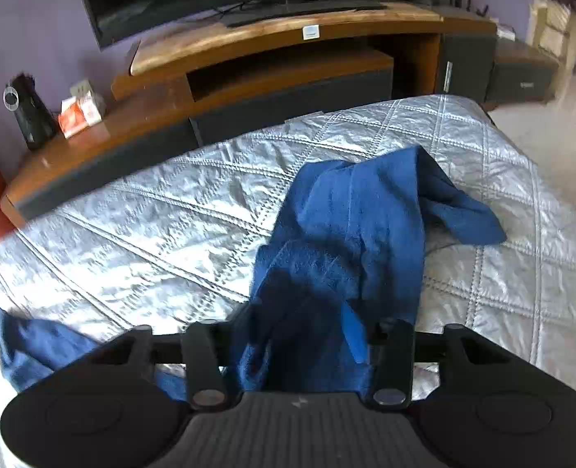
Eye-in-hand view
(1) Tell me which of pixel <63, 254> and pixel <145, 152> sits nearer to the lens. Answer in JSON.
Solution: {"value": "pixel <63, 254>"}
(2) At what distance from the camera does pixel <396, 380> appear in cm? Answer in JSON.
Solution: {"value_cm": 6.0}
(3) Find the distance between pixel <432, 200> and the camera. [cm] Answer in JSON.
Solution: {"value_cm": 21.1}
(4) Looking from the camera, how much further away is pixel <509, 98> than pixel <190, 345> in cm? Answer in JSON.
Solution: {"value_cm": 75.1}
